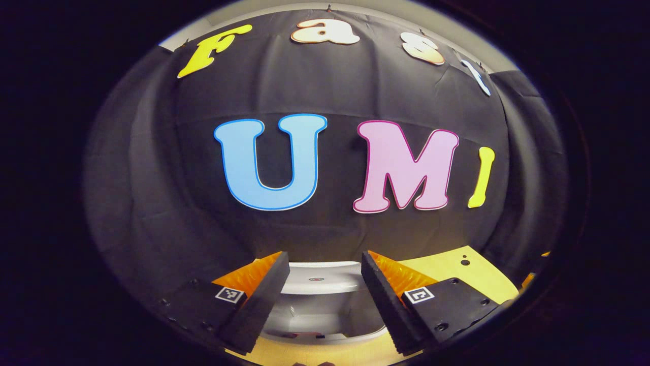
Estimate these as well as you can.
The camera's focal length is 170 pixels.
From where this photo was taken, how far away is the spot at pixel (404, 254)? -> 58.3 cm
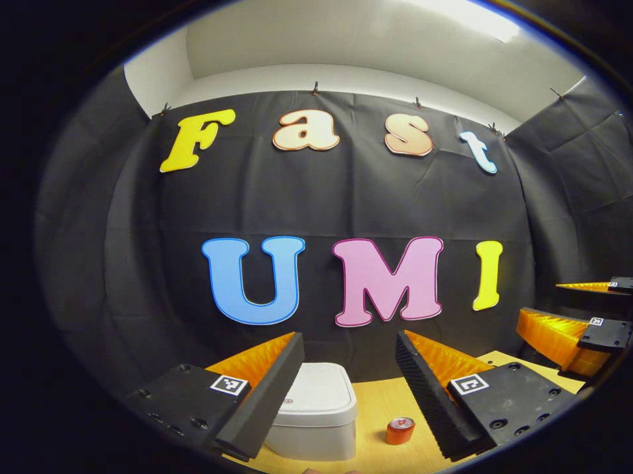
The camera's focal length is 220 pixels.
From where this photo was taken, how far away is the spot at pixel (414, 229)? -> 60.1 cm
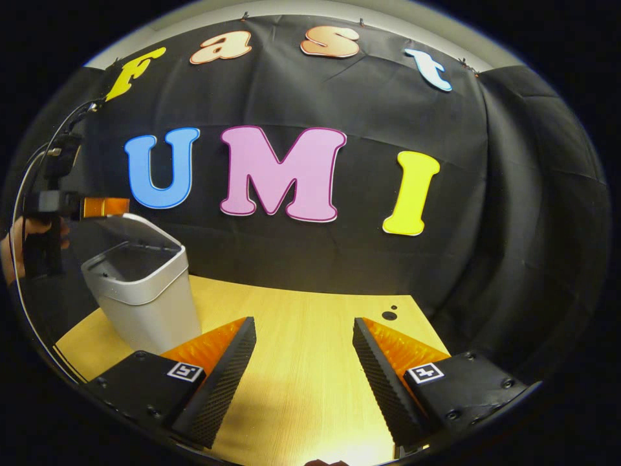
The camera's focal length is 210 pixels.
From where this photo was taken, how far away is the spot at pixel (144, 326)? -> 21.6 cm
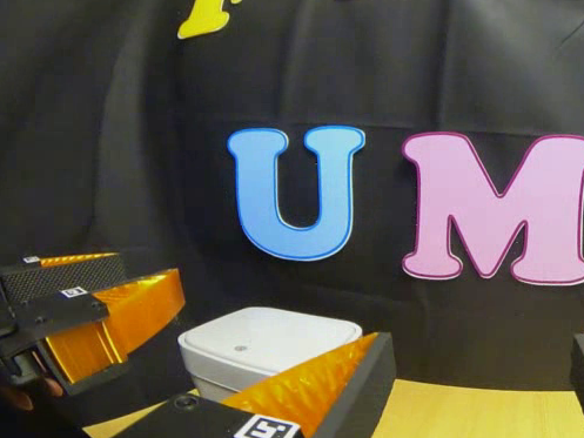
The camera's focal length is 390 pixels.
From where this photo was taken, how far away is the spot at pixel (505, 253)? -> 51.8 cm
